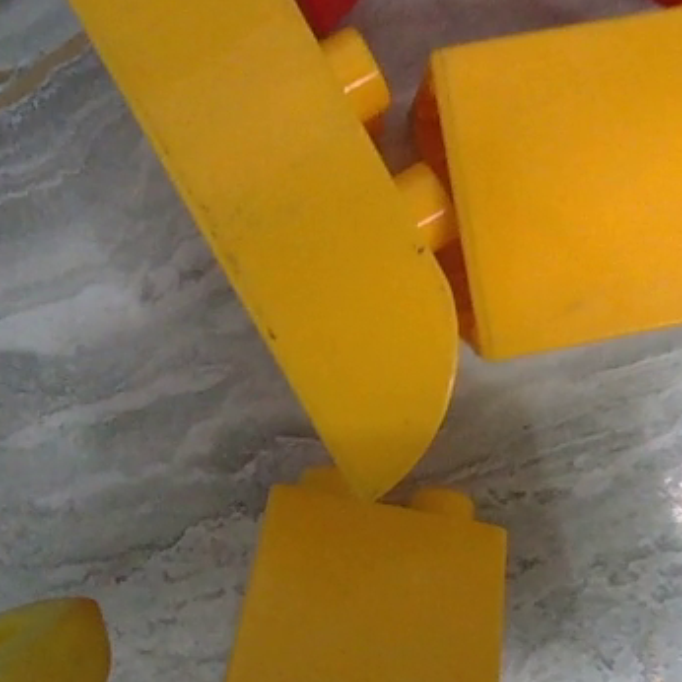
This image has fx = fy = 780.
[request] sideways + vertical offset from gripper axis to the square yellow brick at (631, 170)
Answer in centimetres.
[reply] 2.3 centimetres to the right, then 5.4 centimetres up
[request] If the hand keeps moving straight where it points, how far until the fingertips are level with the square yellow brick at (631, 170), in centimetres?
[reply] 0.9 centimetres
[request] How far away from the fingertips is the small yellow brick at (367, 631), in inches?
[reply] 0.2 inches
